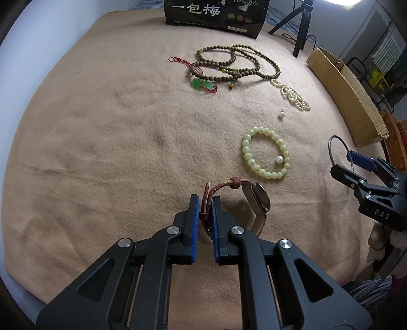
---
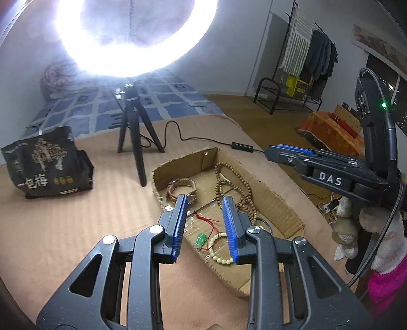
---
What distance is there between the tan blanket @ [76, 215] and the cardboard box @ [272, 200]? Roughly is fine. Around 390 mm.
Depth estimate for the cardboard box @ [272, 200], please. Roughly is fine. Around 278 mm.
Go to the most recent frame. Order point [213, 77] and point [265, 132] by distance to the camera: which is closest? Point [265, 132].
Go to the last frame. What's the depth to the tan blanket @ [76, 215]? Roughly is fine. Around 219 mm.
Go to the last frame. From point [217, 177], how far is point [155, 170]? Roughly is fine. Around 145 mm.
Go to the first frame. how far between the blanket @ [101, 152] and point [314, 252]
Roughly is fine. Around 268 mm.
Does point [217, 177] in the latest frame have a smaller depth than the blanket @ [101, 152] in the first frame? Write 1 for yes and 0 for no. 0
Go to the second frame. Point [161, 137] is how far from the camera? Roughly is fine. Around 445 mm.
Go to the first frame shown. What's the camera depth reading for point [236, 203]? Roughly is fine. Around 142 mm.
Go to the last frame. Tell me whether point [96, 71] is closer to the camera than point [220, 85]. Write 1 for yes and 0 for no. 1
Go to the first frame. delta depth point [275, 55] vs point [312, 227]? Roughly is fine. Around 125 mm.
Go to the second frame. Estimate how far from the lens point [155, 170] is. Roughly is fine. Around 270 mm.
